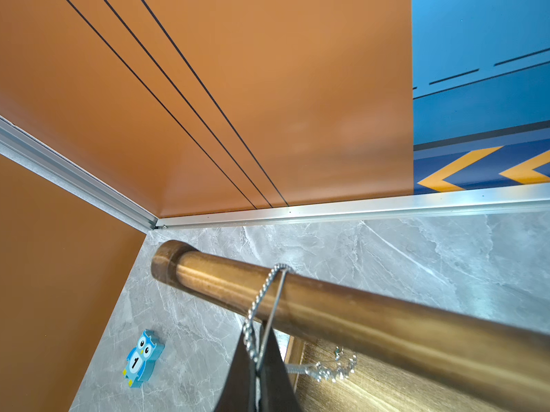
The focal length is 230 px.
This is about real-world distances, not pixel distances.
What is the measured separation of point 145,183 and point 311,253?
1.227ft

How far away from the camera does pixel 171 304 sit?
43.3 centimetres

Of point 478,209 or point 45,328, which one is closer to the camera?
point 478,209

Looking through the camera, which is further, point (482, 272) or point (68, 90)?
point (68, 90)

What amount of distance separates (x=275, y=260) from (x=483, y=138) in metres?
0.297

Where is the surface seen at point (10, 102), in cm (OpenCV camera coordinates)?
(-42.4, -15.4, 33.3)

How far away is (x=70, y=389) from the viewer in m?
0.445

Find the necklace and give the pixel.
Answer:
(256, 302)

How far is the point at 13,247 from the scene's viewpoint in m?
0.391

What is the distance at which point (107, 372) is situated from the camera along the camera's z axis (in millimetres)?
418

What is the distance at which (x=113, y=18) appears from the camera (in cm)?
21.4

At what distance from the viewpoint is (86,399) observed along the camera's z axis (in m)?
0.408

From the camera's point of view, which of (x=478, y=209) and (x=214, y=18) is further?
(x=478, y=209)

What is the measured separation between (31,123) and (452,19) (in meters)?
0.589

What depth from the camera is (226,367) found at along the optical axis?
33.2 cm

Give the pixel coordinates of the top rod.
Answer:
(399, 321)

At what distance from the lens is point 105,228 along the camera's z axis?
531 millimetres

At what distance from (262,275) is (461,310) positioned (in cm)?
27.0

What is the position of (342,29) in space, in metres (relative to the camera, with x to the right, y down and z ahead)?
(0.056, -0.141, 0.200)
